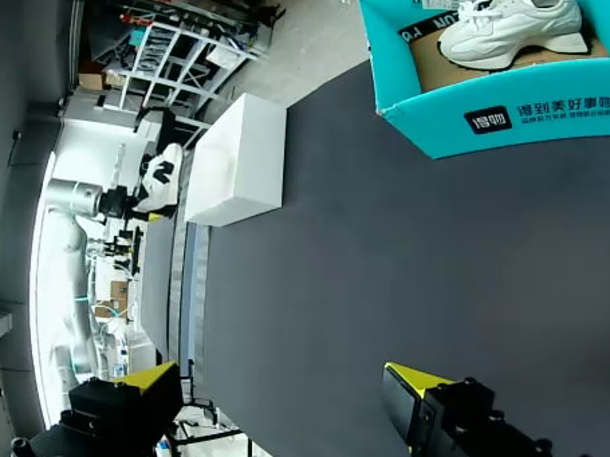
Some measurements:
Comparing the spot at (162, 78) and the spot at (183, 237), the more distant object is the spot at (162, 78).
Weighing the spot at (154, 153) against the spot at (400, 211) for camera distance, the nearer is the spot at (400, 211).
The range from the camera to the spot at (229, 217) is 0.85 metres.
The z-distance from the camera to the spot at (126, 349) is 3.50 metres.
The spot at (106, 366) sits 1.42 metres from the camera.
